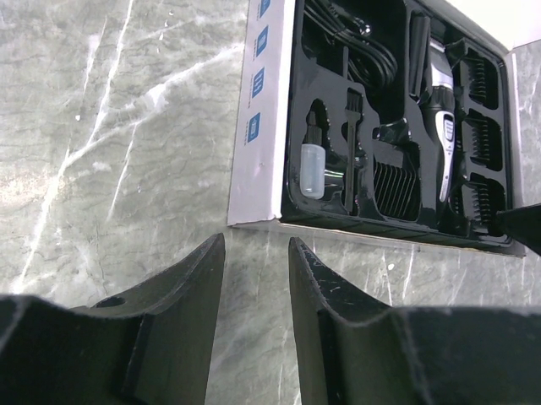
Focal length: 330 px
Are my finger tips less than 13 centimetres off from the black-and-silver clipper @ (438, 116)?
no
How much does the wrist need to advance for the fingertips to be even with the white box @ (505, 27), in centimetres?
25.2 centimetres
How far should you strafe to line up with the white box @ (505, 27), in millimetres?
right: 229 millimetres
